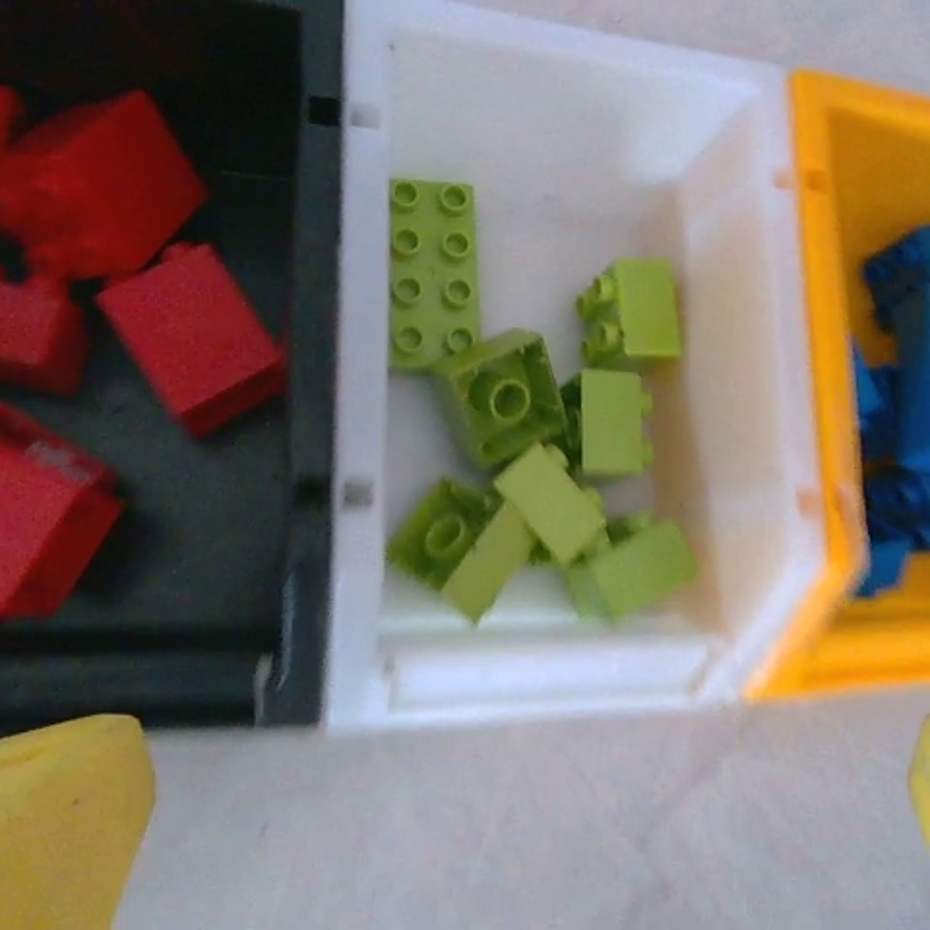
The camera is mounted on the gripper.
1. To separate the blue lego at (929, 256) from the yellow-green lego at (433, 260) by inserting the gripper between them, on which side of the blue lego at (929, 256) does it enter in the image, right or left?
left
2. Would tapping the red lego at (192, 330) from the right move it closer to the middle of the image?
no
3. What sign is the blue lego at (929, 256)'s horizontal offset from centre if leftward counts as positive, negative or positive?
negative
